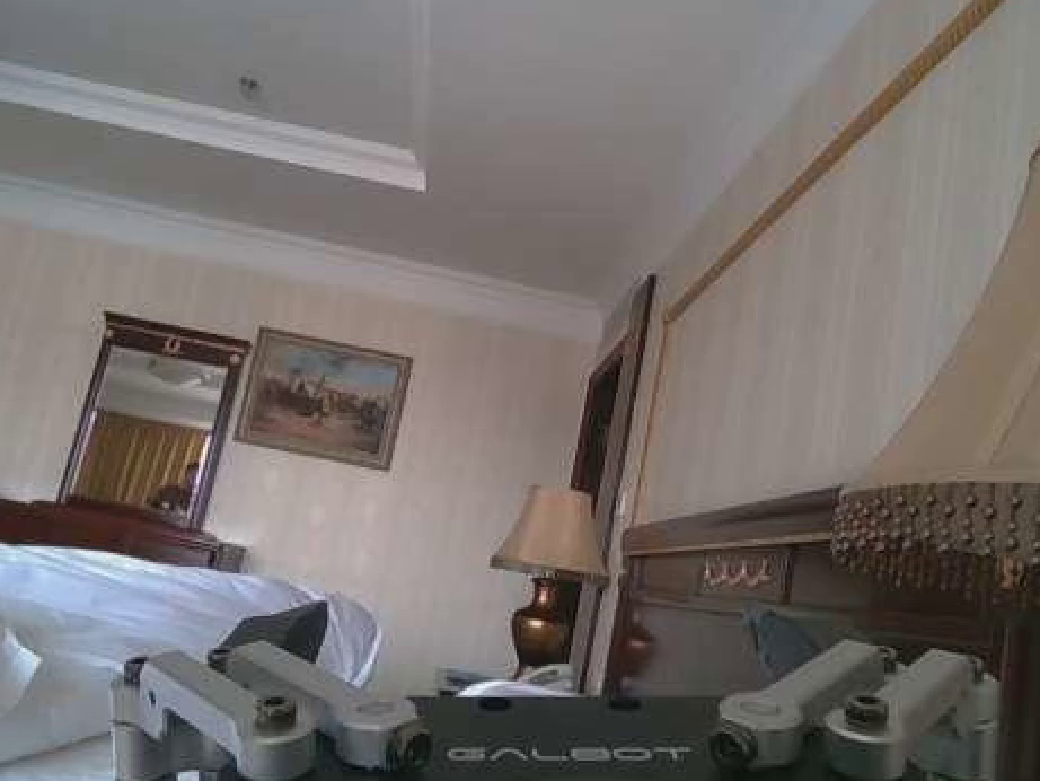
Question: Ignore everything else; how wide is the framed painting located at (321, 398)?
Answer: 0.77 m

